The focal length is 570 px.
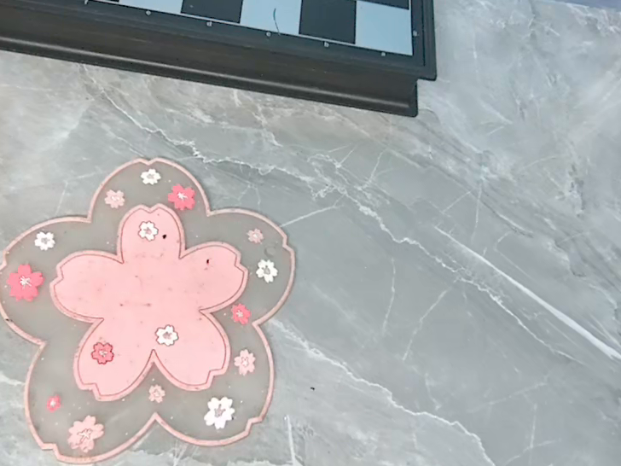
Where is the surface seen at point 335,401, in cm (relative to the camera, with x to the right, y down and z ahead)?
(1.2, 8.1, 30.1)

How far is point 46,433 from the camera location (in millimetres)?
271

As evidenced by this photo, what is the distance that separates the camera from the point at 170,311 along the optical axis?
302mm

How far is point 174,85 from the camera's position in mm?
360

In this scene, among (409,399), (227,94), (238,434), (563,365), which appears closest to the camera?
(238,434)

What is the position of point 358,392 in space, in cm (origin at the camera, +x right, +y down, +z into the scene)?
(2.4, 7.7, 30.4)

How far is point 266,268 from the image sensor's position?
321 mm

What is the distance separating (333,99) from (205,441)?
0.209 metres

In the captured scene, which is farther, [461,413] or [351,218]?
[351,218]

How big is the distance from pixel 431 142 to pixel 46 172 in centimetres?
23.6

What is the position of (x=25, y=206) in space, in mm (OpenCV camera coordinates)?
(-156, -14, 312)

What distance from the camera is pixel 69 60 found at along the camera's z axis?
35.3 centimetres

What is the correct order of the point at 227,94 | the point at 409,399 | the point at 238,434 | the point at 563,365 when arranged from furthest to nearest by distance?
the point at 227,94 → the point at 563,365 → the point at 409,399 → the point at 238,434

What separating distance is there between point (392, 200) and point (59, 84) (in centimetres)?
21.4

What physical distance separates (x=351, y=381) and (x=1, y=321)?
0.590 ft

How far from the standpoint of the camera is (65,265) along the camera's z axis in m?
0.302

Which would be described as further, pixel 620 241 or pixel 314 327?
pixel 620 241

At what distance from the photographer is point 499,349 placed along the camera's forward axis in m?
0.328

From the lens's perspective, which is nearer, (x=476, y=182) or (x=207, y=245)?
(x=207, y=245)

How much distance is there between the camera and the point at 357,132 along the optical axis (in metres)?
0.369

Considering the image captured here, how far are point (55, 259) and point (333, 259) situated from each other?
0.151 metres

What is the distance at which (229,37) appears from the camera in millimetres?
336

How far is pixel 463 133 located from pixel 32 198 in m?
0.268
